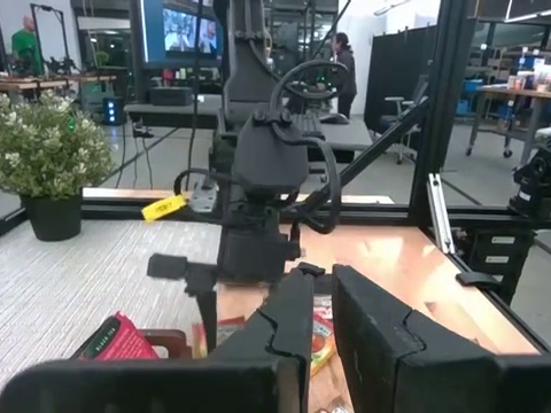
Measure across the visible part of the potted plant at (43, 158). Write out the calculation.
Real span ≈ 15.0 cm
Edge pixels: (12, 192), (85, 113)
Apparent span = √((85 − 12)² + (192 − 113)²) = 108 px
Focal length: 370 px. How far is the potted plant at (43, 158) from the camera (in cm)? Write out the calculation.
Distance = focal length × real span / apparent span = 370 × 15.0 / 108 = 51.4 cm
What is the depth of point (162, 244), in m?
0.585
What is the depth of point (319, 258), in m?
0.569
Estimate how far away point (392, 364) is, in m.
0.060
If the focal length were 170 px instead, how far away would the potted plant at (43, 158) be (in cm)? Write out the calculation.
Distance = focal length × real span / apparent span = 170 × 15.0 / 108 = 23.6 cm
